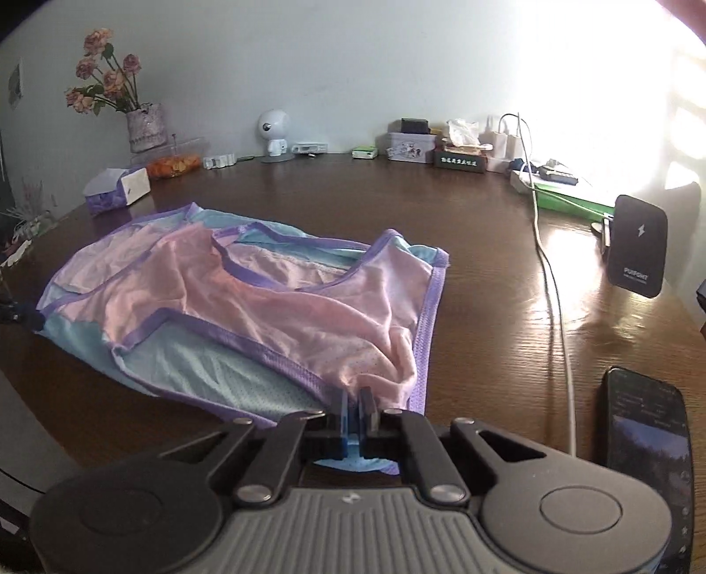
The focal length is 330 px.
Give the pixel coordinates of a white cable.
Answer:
(552, 283)

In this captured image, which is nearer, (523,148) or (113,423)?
(113,423)

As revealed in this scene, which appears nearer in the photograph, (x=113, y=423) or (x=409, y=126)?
(x=113, y=423)

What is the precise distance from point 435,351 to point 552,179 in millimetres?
464

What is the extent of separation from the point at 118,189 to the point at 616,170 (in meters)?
1.110

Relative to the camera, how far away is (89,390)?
0.589ft

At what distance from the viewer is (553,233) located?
345 mm

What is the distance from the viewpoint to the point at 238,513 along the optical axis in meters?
0.049

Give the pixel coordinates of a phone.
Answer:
(644, 446)

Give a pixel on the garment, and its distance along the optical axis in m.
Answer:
[265,305], 0.220 m

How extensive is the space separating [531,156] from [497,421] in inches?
25.44

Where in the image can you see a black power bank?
[638,247]

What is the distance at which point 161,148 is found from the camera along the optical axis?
2.573 feet

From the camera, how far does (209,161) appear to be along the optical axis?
0.735m

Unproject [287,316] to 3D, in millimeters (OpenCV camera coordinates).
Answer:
(-40, -1, 198)

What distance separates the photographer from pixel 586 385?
0.168 metres

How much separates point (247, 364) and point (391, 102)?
70.8 cm

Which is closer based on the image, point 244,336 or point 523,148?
point 244,336

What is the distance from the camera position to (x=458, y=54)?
0.513m

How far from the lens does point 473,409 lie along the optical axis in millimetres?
165

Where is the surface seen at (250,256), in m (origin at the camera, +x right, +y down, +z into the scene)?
(-0.093, -0.057, 0.286)
